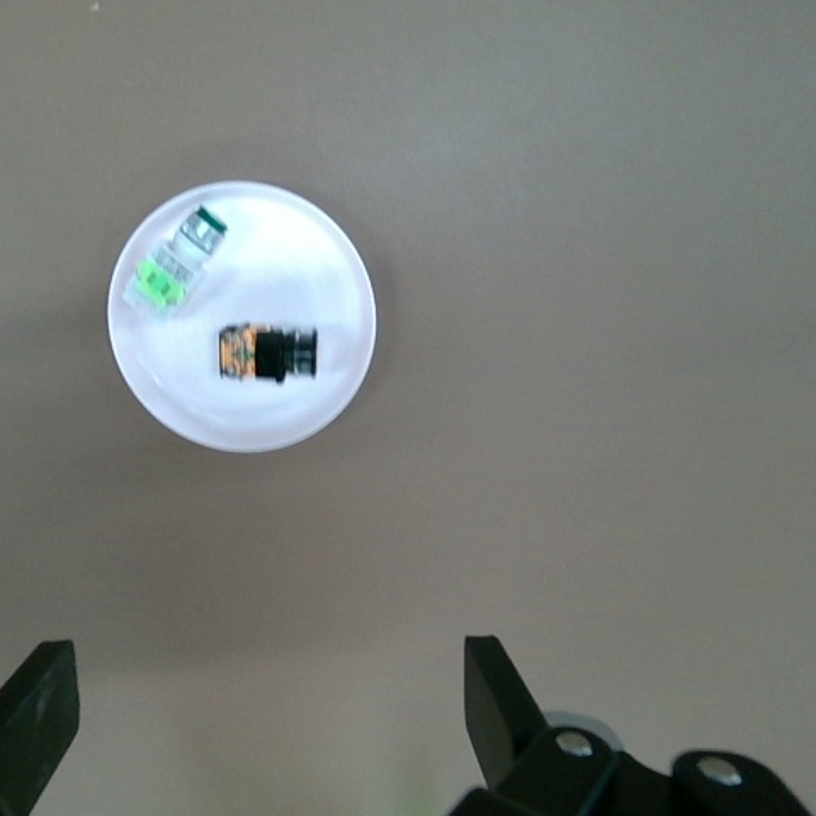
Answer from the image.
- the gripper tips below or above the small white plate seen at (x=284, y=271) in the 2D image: Below.
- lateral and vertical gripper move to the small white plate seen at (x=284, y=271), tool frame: 6 millimetres to the left, then 122 millimetres up.
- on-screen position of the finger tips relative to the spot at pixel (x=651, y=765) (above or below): Above.
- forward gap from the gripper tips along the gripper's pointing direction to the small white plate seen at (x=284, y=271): 310 millimetres.
